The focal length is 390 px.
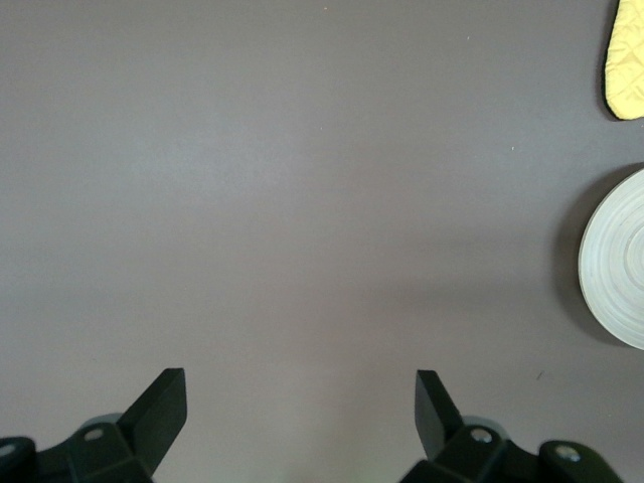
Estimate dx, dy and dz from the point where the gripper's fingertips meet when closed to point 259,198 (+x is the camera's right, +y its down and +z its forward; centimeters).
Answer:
(-9.5, -13.7, 45.9)

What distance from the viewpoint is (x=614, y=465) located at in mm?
660

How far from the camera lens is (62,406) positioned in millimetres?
685

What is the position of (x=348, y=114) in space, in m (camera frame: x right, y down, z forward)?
(0.036, -0.203, 0.601)

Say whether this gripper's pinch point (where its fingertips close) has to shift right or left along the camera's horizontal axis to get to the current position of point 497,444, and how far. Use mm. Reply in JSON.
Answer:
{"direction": "right", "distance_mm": 55}

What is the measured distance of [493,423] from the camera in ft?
2.160

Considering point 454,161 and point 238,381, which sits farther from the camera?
point 238,381

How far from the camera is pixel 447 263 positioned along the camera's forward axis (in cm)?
62.6

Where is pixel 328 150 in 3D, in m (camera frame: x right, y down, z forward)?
(0.005, -0.149, 0.609)

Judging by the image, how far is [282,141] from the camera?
2.001ft

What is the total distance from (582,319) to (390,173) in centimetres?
39.3

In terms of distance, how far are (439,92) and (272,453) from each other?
66.2 centimetres

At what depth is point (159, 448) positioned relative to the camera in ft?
0.415

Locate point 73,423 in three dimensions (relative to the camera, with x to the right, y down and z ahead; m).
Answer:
(-0.448, 0.316, 0.689)

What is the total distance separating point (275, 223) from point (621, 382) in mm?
629

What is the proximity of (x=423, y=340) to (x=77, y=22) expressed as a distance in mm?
743

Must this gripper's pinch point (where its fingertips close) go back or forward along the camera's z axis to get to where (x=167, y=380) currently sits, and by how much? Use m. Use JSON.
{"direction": "back", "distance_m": 0.027}

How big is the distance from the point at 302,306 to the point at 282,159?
239 millimetres

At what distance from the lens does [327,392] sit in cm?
66.3

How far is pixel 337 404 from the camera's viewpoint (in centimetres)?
66.4

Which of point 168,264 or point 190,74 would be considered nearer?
point 190,74

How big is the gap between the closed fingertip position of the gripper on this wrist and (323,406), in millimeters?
545

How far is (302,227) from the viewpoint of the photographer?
62.6 cm

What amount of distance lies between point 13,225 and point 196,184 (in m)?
0.321

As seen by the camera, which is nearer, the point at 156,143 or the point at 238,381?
the point at 156,143
